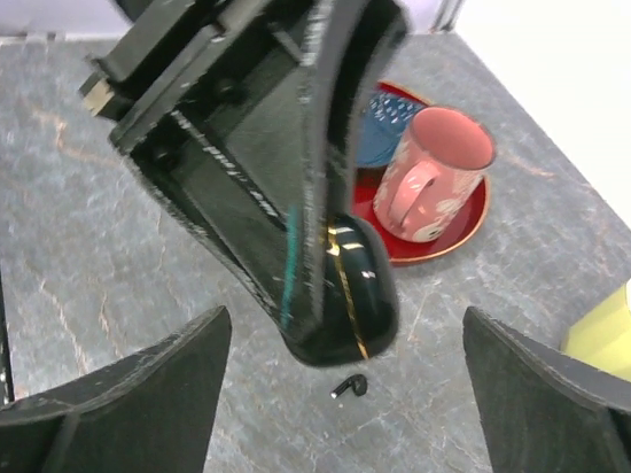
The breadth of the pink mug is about 7.9 cm.
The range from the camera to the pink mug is 39.8 cm.
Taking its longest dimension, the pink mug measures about 13.6 cm.
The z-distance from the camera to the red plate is 47.2 cm.
